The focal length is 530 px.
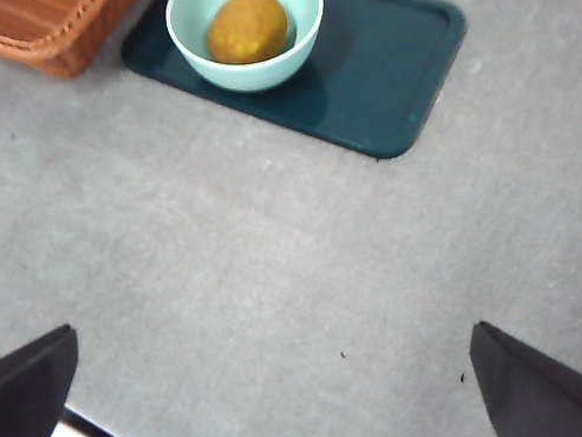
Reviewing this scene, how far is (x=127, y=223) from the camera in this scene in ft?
1.317

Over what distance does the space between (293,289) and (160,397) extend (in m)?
0.111

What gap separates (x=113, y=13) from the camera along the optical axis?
0.468m

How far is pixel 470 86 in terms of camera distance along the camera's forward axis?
17.09 inches

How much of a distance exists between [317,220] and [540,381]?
299mm

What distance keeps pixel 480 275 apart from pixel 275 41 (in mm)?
232

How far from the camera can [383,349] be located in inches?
13.78

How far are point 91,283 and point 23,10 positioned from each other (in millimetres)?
287

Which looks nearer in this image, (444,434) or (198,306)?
(444,434)

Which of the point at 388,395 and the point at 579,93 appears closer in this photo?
the point at 388,395

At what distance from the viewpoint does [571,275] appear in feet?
1.192

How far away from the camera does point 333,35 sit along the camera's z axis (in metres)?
0.464

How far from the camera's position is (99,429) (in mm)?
340

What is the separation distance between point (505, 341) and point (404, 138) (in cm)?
31.5

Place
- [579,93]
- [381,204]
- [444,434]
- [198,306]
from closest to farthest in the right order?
[444,434]
[198,306]
[381,204]
[579,93]

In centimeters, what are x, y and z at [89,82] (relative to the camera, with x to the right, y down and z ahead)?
(-17.5, -11.9, 46.3)

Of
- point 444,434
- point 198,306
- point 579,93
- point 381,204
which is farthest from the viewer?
point 579,93

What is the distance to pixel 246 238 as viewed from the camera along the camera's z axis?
1.280 ft

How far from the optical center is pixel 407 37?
0.457m

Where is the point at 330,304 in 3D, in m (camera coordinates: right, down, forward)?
(0.027, 0.058, 0.365)

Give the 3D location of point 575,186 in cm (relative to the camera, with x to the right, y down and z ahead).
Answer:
(20.2, -2.3, 39.1)

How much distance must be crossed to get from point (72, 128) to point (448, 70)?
1.029ft

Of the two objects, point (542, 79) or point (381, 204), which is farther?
point (542, 79)
